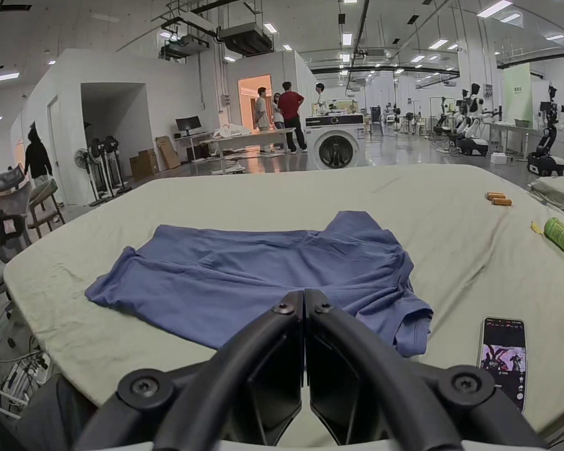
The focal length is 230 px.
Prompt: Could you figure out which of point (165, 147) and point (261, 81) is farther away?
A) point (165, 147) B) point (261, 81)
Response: B)

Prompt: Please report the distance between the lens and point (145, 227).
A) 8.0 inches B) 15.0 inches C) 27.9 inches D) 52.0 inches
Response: C)

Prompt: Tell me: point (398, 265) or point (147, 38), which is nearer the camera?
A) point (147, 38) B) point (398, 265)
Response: B)

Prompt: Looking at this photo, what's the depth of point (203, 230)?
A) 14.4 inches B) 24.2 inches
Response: B)

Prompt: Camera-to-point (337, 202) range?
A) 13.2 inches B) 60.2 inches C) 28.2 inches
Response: C)

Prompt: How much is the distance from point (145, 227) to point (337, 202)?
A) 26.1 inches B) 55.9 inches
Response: A)

